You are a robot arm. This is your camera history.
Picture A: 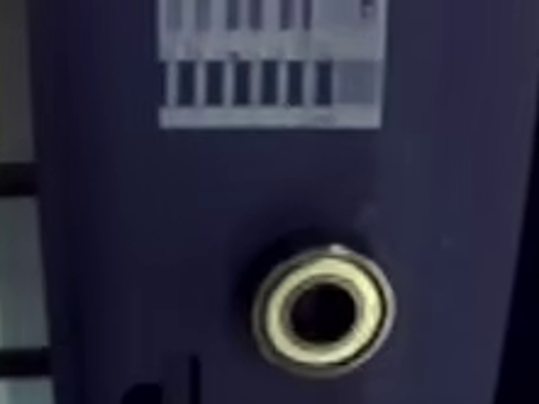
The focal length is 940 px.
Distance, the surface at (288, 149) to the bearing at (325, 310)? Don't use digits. Four centimetres.
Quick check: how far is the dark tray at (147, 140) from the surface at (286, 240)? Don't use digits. Four centimetres.
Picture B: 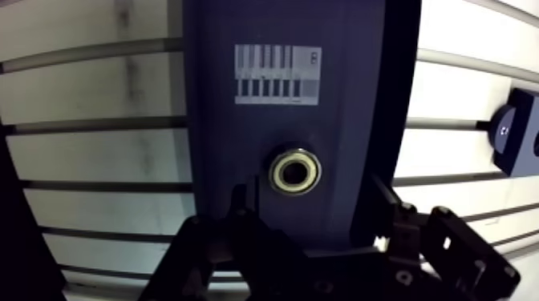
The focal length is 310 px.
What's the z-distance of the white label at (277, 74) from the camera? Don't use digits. Eighteen centimetres.
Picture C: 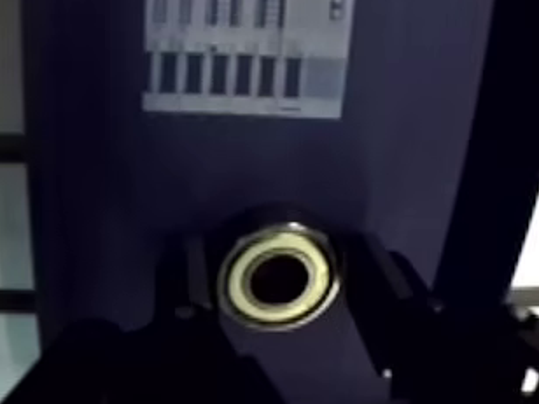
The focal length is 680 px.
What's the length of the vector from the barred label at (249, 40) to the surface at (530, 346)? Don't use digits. Nine centimetres.
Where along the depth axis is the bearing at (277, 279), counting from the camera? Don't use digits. Nineteen centimetres.
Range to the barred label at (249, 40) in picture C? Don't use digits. Sixteen centimetres.
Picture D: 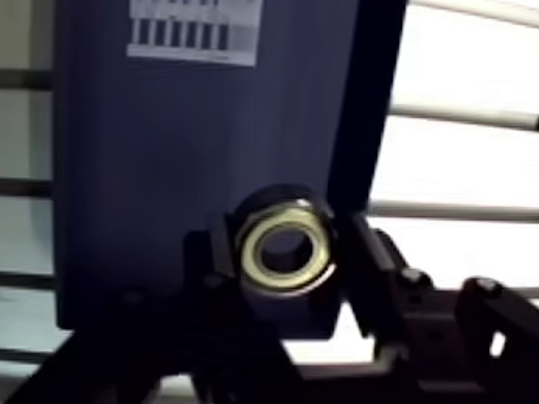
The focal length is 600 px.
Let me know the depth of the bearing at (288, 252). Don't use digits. Nineteen centimetres.
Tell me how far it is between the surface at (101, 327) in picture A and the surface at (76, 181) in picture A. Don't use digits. Four centimetres.
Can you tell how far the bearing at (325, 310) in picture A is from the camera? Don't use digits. Twenty-three centimetres.
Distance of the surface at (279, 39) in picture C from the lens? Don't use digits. Sixteen centimetres.
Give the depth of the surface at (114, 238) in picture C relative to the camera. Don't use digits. Eighteen centimetres.
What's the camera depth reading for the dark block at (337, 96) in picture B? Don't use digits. Eighteen centimetres.
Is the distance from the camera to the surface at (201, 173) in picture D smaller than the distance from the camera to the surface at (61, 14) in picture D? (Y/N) N.
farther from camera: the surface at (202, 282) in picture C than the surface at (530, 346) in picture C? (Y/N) Y.
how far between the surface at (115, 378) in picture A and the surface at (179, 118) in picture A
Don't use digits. Seven centimetres.
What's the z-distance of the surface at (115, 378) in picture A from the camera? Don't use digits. Twenty-three centimetres.
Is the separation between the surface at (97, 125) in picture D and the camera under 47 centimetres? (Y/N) Y.
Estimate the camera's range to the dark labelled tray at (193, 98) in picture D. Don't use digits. Twenty-three centimetres.
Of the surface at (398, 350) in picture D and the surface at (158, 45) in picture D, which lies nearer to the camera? The surface at (398, 350) in picture D.
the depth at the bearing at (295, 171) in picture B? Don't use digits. Twenty centimetres.
